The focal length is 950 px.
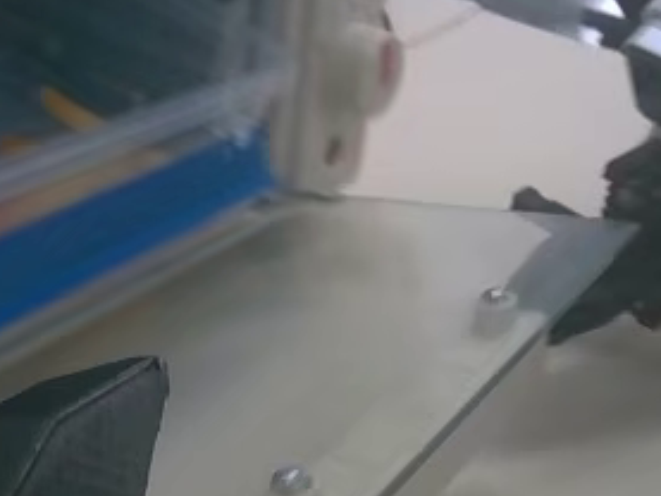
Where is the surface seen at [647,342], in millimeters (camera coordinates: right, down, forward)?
(122, 36, 352)

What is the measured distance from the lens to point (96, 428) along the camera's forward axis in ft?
0.274

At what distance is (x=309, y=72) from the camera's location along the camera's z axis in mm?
368

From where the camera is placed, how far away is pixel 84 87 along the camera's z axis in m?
0.392

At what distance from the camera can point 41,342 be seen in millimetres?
264

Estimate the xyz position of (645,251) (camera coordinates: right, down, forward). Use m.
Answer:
(0.117, 0.001, 0.343)

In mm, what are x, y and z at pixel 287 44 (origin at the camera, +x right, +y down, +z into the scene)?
(-15, -75, 359)

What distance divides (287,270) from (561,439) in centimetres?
12.3

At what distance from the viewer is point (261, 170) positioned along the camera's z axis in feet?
1.138

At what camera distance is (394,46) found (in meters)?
0.395

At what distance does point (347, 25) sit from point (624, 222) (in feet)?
0.425

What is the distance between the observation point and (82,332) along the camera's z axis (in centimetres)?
30.8

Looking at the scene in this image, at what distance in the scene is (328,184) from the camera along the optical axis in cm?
40.1

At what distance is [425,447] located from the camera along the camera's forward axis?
236mm
